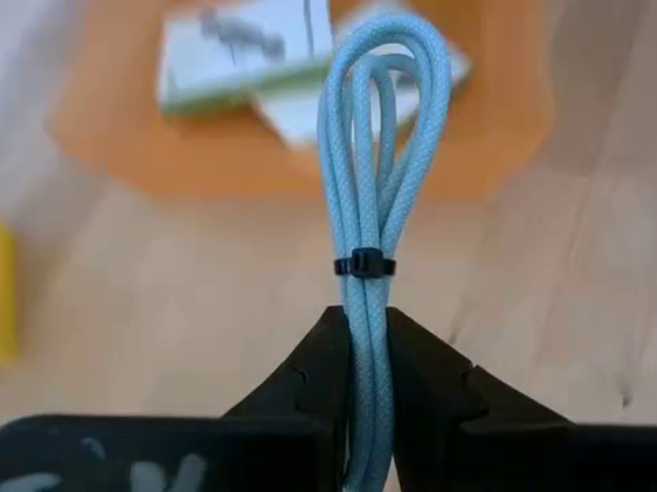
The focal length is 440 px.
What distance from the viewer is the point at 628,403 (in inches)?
8.96

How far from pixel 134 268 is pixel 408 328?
0.227 m

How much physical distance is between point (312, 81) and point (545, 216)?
0.530 ft

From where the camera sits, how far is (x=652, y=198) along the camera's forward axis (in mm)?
260

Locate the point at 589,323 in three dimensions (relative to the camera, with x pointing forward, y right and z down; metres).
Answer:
(0.241, 0.139, 0.041)

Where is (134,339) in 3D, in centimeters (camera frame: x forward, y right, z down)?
(25.7, -11.5, 5.6)

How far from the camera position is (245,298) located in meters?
0.260

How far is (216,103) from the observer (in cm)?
28.1

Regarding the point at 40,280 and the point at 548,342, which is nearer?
the point at 548,342

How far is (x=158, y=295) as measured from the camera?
264mm

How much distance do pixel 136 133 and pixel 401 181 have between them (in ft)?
0.854

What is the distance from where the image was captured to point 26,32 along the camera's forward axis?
0.344 metres

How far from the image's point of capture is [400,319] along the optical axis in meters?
0.096

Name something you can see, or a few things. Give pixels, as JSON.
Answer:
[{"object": "light-blue cord", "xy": [377, 205]}]

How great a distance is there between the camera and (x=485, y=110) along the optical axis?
28.6 cm

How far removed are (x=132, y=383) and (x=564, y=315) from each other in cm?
24.5

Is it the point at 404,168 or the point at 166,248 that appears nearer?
the point at 404,168

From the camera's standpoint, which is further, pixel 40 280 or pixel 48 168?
pixel 48 168
